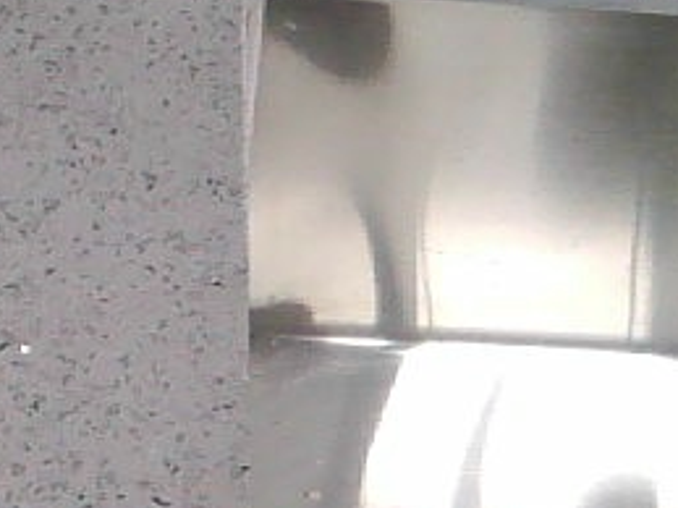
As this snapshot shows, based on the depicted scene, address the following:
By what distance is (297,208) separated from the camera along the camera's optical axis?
0.475 meters

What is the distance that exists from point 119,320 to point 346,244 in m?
0.189

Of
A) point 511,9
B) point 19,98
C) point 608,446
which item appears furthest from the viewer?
point 608,446

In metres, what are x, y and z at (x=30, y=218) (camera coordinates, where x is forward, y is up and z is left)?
(0.328, 0.009, 0.079)

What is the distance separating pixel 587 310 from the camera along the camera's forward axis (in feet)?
1.788

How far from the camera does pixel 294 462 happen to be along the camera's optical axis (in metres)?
0.507

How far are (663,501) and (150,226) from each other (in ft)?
0.952

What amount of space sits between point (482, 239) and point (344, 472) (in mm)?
105

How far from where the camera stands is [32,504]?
28.5cm

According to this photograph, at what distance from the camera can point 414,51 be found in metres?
0.424

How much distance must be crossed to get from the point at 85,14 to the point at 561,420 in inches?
10.88

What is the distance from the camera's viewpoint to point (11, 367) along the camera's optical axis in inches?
11.92

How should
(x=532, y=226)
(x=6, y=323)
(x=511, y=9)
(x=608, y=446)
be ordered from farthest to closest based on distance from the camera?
(x=608, y=446), (x=532, y=226), (x=511, y=9), (x=6, y=323)

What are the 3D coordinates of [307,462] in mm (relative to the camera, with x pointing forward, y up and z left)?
(508, -82, 12)

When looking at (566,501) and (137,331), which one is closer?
(137,331)

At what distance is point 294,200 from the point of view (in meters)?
0.470

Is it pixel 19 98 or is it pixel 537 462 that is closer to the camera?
pixel 19 98

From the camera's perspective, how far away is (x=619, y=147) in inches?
18.41

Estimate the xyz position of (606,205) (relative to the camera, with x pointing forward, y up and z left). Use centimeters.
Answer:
(49.4, 1.7, -9.7)

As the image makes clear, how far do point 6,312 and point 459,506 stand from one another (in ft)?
0.834

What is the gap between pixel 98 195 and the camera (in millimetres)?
336

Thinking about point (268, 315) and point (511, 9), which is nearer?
point (511, 9)

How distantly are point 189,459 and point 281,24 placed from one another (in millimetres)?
163
